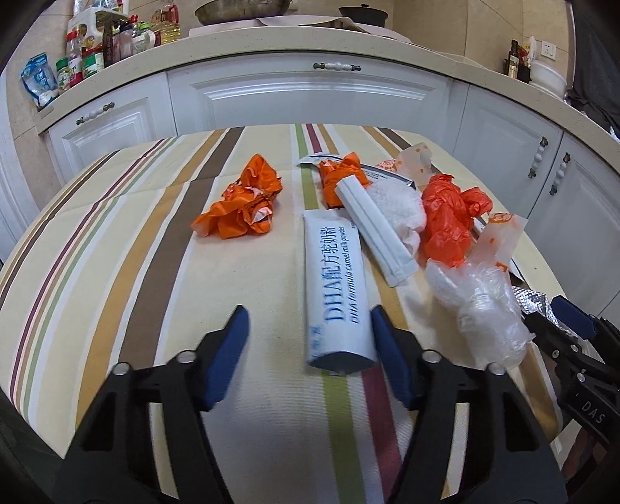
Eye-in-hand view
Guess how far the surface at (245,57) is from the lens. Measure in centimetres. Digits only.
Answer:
38.0
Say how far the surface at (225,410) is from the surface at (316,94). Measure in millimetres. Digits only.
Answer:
610
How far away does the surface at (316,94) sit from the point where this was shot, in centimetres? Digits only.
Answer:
49.3
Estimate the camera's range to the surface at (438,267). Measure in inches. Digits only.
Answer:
4.5
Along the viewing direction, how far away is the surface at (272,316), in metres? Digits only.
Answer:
0.133
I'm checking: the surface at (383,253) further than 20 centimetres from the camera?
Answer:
no
